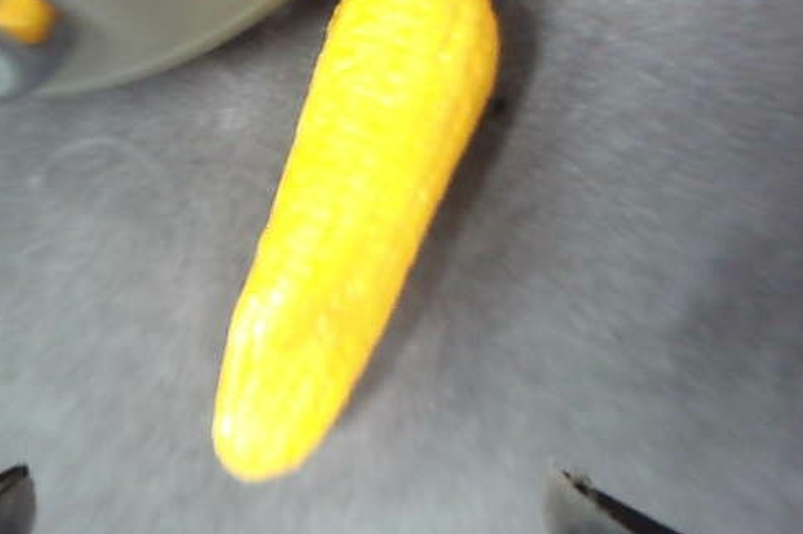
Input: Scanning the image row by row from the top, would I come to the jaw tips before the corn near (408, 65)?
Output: No.
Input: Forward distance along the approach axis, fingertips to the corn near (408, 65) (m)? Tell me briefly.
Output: It's 0.064 metres.
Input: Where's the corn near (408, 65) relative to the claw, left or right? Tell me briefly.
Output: Right!
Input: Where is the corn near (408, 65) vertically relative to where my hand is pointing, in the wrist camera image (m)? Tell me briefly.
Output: 0.070 metres up.
